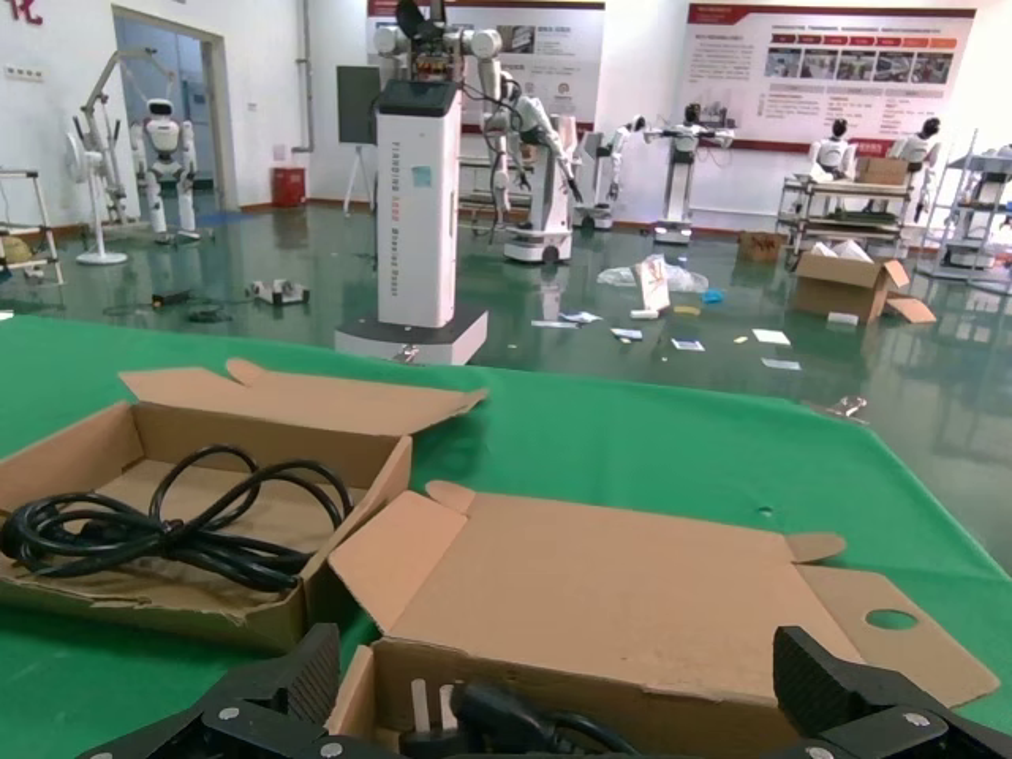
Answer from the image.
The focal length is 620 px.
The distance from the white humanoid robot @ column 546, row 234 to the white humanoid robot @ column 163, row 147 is 133.3 inches.
